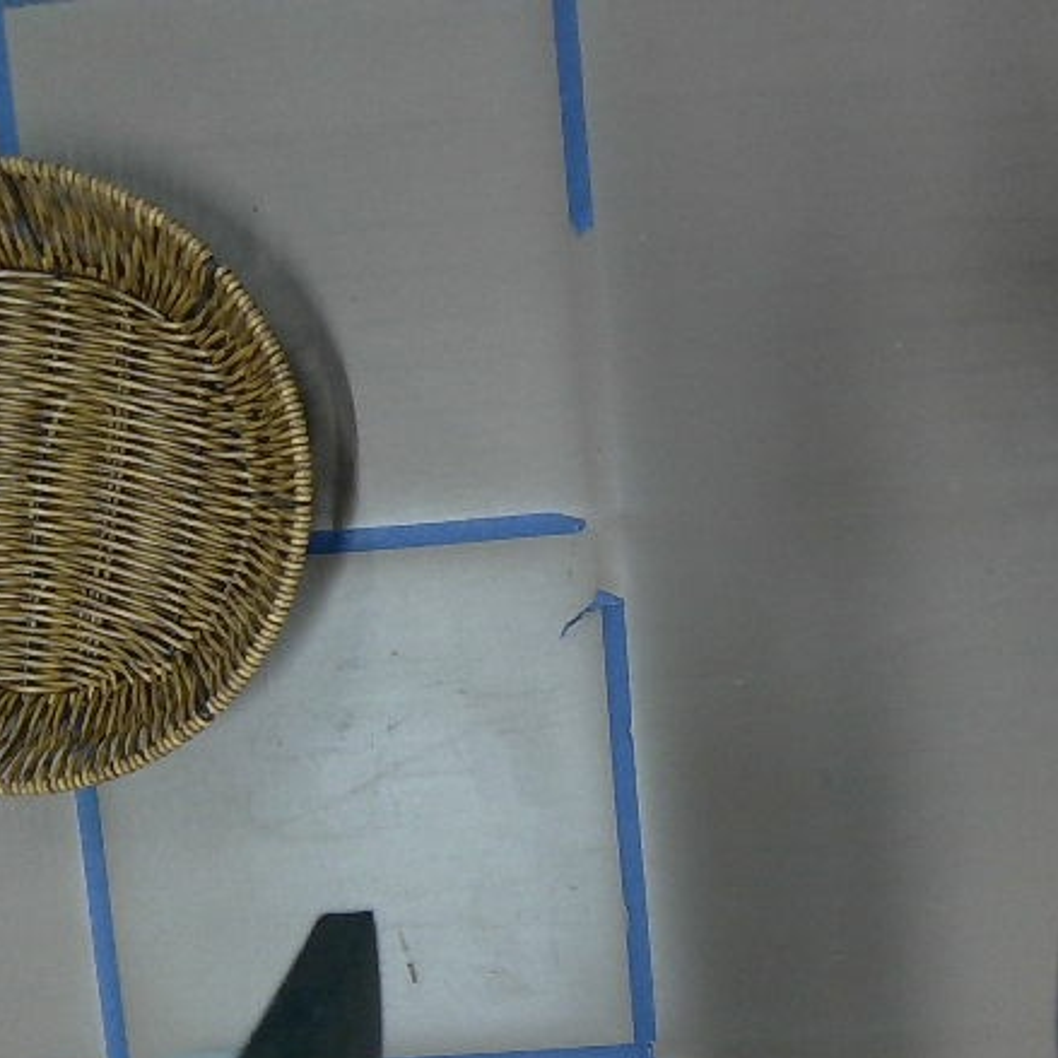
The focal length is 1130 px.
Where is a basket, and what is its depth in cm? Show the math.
Position in the image: (97, 386)
Edges: (69, 169), (69, 789)
Size in the image = 789 - 169 = 620 px
Physical size ≈ 24.2 cm
Depth = focal length * physical size / size in the image = 1130 * 24.2 / 620 = 44.1 cm
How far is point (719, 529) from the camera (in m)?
0.47
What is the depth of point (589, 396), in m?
0.47
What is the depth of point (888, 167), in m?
0.45
